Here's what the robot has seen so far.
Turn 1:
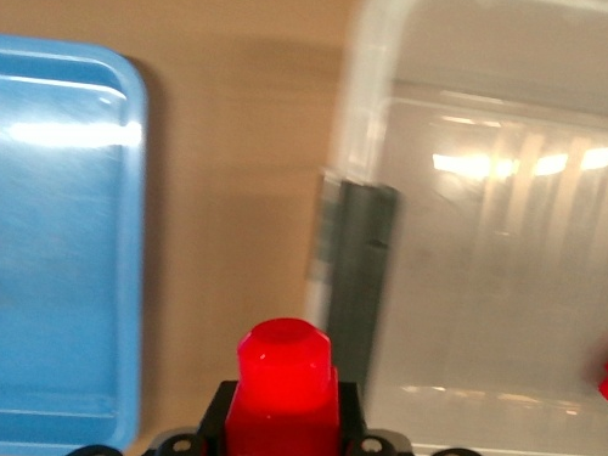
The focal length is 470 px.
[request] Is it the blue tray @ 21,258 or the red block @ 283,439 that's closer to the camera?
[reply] The red block
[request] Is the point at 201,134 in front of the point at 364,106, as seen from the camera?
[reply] No
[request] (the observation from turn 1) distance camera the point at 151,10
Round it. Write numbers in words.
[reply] Thirty-seven centimetres
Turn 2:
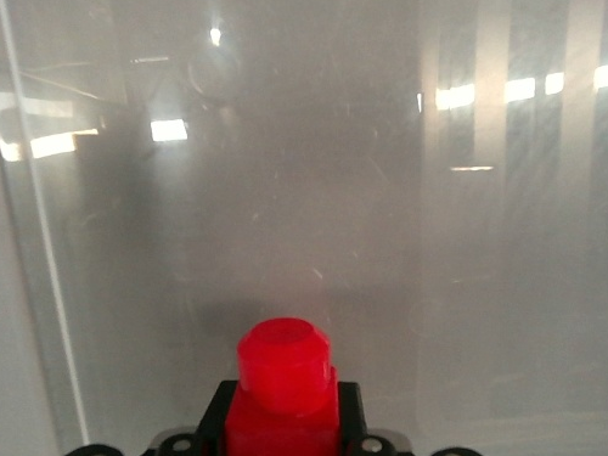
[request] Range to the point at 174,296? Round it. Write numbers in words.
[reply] Seventeen centimetres
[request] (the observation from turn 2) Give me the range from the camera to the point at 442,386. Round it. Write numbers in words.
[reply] Seventeen centimetres
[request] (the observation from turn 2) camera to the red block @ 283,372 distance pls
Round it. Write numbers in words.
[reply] Twelve centimetres
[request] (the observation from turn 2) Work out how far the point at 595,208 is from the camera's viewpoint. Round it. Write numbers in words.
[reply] Sixteen centimetres
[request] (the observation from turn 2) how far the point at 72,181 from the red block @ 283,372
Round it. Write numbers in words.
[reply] Ten centimetres
